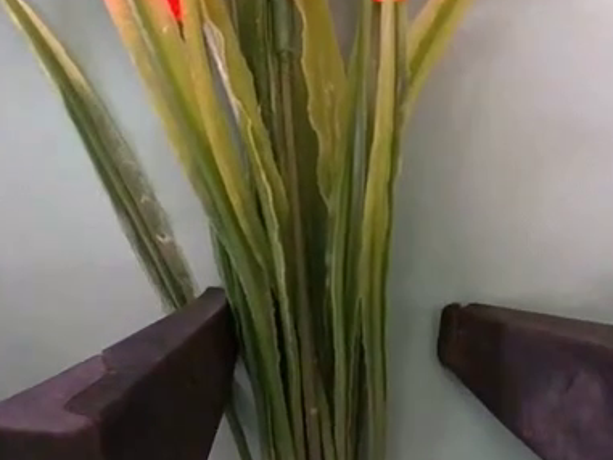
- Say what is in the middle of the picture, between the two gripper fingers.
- It is a bunch of long, narrow leaves and stems from a plant.
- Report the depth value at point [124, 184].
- about 10.9 centimeters
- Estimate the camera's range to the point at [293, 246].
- about 9.6 centimeters
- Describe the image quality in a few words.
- Slightly soft, with fairly even lighting.
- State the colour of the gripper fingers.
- The gripper fingers are a dark purplish-brown, nearly black.
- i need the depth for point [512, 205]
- about 9.3 centimeters
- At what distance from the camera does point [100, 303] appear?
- about 10.9 centimeters
